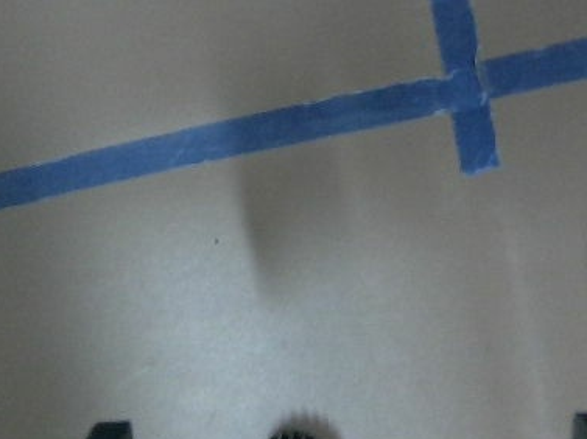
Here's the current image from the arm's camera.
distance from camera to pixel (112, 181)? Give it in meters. Roughly 0.200 meters.
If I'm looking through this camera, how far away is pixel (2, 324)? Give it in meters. Looks like 0.213 meters.
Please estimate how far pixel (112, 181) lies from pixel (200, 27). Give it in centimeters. Estimated: 4.9 centimeters.
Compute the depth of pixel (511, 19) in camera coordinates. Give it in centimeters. 17.8 centimeters.
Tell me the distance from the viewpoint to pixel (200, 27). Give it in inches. 7.4 inches from the camera.
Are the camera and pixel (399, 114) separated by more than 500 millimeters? no
